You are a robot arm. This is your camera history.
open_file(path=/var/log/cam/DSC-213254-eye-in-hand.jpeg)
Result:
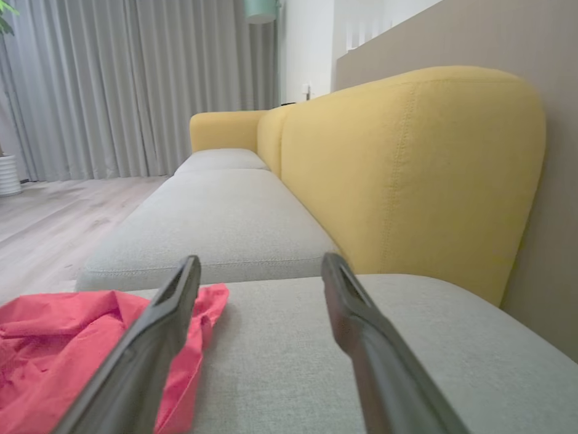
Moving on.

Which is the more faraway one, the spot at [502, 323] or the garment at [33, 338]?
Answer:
the spot at [502, 323]
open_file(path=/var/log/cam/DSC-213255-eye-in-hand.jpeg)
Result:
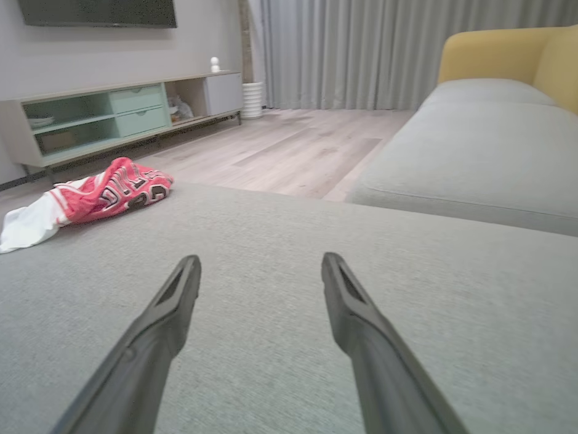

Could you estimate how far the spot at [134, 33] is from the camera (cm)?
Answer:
230 cm
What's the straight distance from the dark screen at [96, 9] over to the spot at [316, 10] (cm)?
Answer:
231 cm
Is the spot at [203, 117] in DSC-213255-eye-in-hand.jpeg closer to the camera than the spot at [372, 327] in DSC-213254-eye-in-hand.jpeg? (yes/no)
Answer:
no
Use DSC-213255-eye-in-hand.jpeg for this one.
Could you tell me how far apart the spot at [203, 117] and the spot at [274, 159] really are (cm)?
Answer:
107 cm
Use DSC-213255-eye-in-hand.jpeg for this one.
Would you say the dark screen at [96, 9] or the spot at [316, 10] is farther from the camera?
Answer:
the spot at [316, 10]
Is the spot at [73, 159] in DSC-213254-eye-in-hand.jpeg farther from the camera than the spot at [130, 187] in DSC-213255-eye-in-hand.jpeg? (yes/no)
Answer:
yes
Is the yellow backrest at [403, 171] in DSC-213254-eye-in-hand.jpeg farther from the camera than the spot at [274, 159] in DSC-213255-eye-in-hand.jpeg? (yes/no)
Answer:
no
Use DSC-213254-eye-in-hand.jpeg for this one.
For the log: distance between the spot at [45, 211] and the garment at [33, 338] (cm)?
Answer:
243 cm
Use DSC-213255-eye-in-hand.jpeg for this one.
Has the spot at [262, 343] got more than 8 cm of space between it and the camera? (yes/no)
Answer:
yes
